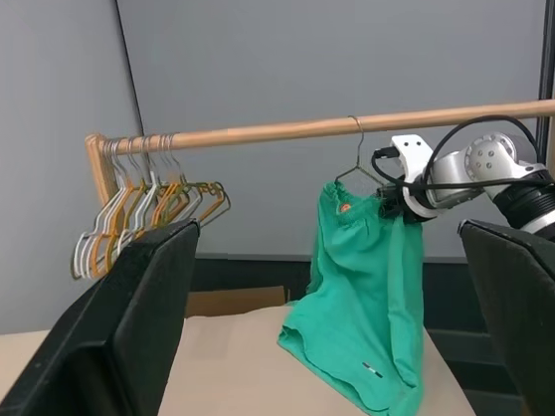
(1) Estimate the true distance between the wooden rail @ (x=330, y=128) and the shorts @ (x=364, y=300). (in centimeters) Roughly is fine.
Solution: That's roughly 27 cm.
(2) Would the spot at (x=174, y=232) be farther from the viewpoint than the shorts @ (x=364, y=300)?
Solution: Nope
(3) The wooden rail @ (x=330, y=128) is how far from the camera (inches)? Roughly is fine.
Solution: Its depth is about 24 in.
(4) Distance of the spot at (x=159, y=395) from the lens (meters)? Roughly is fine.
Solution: About 0.08 m from the camera.
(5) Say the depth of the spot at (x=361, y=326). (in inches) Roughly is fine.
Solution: Somewhere near 23 in.
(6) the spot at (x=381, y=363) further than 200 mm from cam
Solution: Yep
